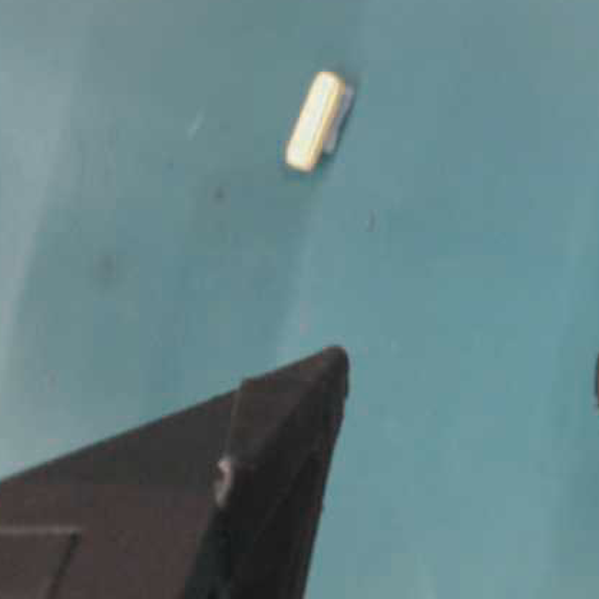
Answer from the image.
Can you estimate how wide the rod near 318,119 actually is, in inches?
0.5 in
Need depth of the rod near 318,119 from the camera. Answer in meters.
Around 0.241 m.
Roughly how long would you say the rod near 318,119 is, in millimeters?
Roughly 28 mm at its longest.
